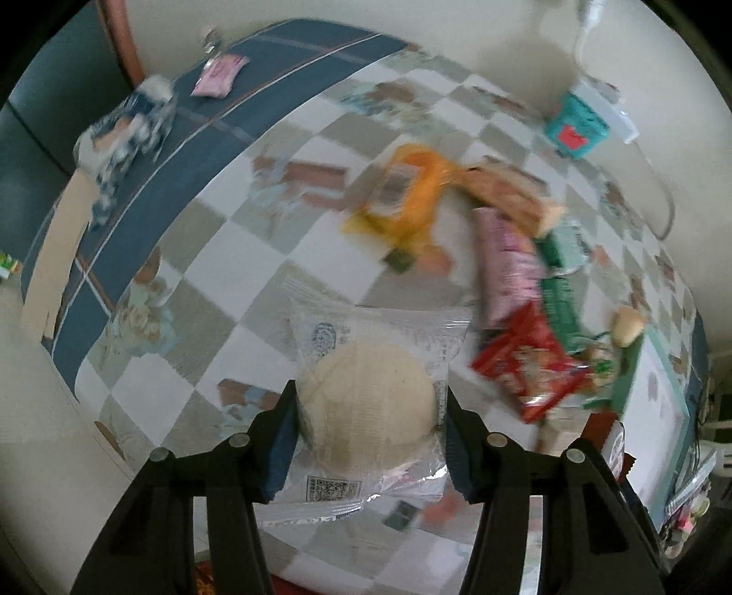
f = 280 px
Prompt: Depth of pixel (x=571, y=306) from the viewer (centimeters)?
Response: 20.6 cm

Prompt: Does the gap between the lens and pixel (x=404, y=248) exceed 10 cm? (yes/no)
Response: yes

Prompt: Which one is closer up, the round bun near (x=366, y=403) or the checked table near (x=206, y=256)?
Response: the round bun

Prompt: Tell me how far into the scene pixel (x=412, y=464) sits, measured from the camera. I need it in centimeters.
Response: 9.0 cm

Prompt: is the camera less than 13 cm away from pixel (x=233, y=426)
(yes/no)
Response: no

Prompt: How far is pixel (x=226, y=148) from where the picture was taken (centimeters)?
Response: 22.4 cm

